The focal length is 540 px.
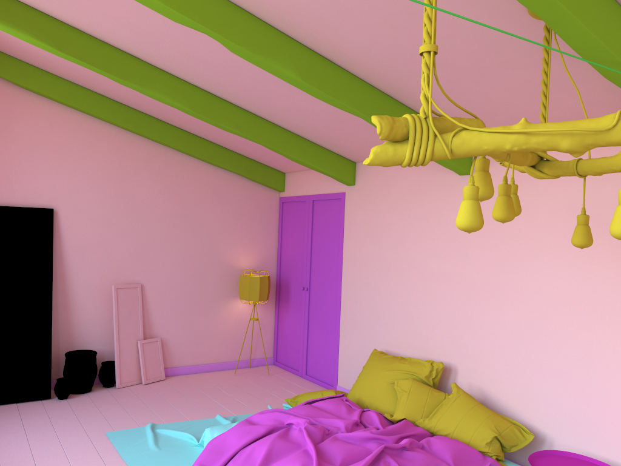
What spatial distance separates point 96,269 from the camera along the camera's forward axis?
22.4 feet

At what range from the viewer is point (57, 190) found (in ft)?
21.5

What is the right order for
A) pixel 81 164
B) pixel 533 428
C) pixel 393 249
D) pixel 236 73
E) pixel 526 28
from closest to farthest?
1. pixel 526 28
2. pixel 533 428
3. pixel 236 73
4. pixel 393 249
5. pixel 81 164

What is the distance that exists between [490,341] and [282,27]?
3.26 metres

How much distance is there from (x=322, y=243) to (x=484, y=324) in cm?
281

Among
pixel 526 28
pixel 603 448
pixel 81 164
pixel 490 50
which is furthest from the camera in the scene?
pixel 81 164

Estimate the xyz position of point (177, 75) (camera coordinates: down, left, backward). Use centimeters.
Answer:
(-164, 133, -539)

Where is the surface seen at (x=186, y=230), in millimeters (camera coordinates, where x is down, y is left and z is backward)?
(-116, 1721, -7463)

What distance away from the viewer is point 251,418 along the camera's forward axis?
15.4ft

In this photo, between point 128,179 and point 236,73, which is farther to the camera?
point 128,179

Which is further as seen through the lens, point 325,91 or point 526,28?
point 325,91

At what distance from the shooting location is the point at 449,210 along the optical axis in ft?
17.7

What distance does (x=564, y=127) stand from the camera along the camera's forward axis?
70.9 inches

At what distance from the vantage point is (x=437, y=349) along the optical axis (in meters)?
5.47

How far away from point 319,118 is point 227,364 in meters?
4.05

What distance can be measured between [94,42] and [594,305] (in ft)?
16.0

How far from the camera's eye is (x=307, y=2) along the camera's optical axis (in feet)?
11.6

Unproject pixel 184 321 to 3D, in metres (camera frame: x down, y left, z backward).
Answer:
(1.14, 1.75, -7.48)

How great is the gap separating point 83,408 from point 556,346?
487 cm

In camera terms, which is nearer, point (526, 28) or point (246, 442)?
point (526, 28)

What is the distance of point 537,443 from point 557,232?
69.9 inches

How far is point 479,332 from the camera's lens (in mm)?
5037

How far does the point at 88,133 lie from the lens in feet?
22.1
